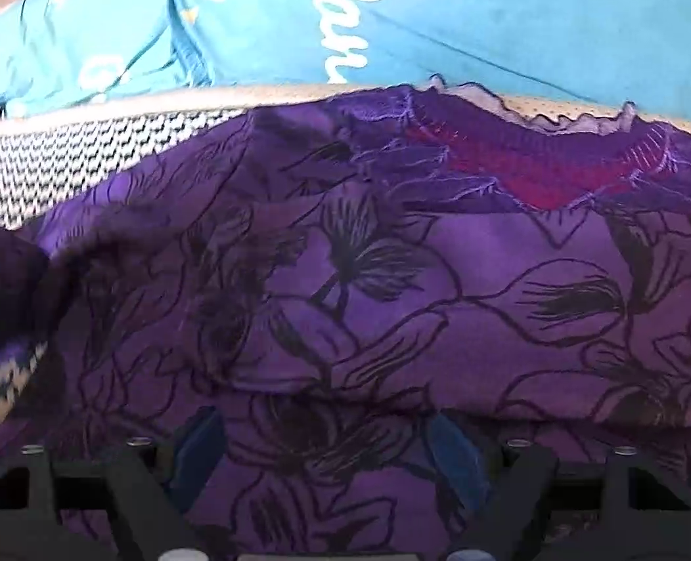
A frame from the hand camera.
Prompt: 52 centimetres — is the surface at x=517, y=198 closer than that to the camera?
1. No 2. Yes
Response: 2

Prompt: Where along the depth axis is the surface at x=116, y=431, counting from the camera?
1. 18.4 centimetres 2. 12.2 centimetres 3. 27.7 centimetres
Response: 1

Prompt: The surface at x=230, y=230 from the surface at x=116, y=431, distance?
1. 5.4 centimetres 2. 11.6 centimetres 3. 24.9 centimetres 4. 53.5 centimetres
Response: 2

